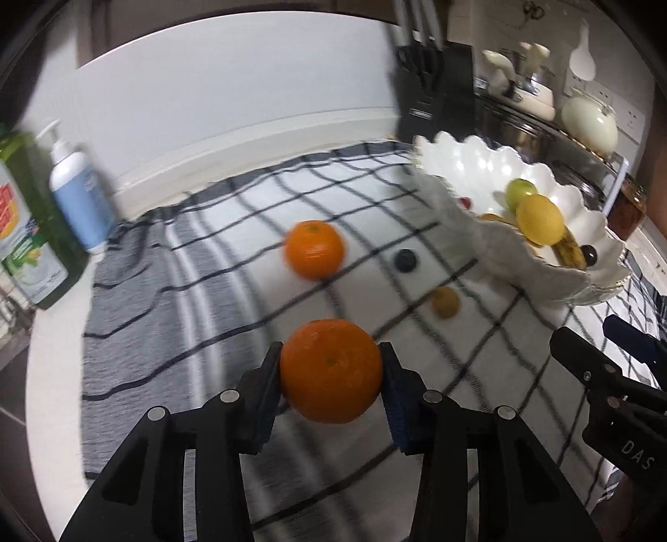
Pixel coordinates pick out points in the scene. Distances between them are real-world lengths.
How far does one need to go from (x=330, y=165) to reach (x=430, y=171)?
0.146m

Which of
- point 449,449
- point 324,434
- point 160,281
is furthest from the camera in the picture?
point 160,281

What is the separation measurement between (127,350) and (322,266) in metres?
0.170

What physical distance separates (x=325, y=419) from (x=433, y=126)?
45.6cm

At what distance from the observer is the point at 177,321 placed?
0.558 ft

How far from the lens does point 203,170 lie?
308mm

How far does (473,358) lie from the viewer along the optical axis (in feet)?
0.499

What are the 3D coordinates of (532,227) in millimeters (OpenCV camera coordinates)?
(221, -61, 212)

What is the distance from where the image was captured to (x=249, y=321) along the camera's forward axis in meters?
0.175

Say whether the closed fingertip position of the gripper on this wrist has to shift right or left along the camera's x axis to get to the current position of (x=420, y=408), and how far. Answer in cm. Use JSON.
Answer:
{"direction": "right", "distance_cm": 2.9}

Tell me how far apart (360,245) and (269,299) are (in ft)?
0.310

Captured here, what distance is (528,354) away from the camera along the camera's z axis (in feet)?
0.488

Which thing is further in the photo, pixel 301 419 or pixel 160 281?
pixel 160 281

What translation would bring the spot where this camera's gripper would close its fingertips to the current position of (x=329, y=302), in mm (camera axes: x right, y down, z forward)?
(-1, -21, 55)

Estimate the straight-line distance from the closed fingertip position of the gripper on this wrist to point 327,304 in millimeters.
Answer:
57

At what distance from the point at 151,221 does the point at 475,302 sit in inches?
13.35

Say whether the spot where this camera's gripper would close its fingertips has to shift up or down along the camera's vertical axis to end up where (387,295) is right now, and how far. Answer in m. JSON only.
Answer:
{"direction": "up", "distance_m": 0.026}

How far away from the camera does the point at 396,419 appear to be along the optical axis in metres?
0.075

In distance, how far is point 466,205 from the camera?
239mm

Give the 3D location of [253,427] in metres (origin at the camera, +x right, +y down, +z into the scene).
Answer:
(-0.023, 0.042, 0.064)

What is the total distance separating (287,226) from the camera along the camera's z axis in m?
0.245

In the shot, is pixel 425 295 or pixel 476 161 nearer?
pixel 425 295

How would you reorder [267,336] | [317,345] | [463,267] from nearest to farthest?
[317,345], [267,336], [463,267]

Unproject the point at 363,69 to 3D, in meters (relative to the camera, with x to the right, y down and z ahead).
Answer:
(0.057, -0.372, 0.329)

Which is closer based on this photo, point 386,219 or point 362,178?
point 386,219

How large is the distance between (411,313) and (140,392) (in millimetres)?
205

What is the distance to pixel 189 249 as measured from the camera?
227mm
